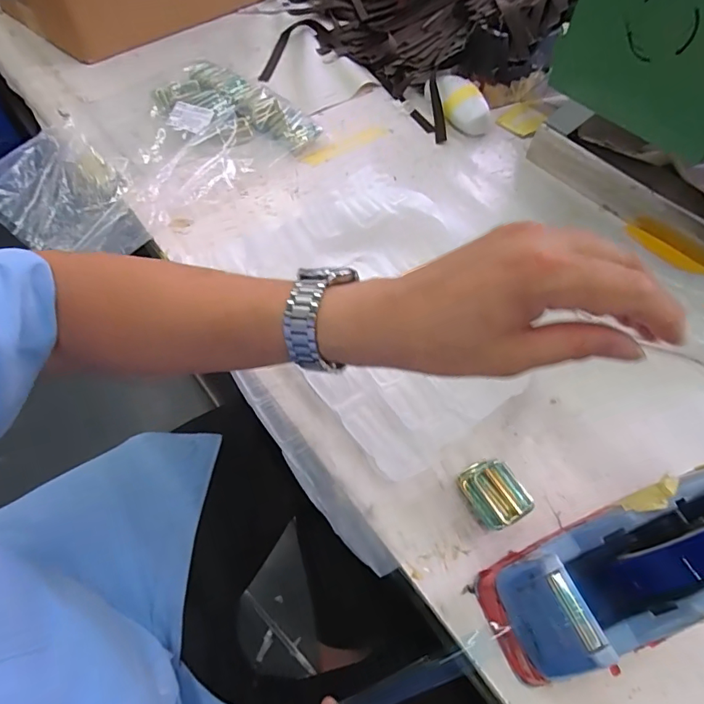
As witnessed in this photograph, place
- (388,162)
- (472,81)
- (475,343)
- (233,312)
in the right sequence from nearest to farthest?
(475,343) < (233,312) < (388,162) < (472,81)

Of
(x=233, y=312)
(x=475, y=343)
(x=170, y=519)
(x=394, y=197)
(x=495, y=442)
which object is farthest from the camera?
(x=394, y=197)

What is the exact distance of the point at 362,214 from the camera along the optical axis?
51.2cm

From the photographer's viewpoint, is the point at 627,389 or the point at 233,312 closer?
the point at 233,312

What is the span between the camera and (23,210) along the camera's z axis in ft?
1.77

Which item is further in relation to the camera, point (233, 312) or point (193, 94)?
point (193, 94)

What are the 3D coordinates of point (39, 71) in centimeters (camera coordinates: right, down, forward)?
(-45.8, -41.1, 68.1)

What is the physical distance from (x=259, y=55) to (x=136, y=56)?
0.19 metres

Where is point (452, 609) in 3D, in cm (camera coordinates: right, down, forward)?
(7.1, 18.2, 32.8)

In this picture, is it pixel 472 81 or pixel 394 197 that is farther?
pixel 472 81

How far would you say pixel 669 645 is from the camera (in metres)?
0.33

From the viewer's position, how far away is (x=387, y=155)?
2.010 ft

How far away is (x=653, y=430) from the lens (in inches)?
16.34

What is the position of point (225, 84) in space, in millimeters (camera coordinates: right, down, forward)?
(-170, -362, 628)

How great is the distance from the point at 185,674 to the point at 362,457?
217mm

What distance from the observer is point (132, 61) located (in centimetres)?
72.7

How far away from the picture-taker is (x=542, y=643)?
271mm

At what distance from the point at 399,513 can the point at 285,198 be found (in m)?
0.39

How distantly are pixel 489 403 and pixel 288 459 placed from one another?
17.8 centimetres

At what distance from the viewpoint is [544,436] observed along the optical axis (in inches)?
15.88

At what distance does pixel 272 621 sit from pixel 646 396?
861 mm

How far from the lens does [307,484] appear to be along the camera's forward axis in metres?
0.38

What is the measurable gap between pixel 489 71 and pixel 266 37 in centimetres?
37.5
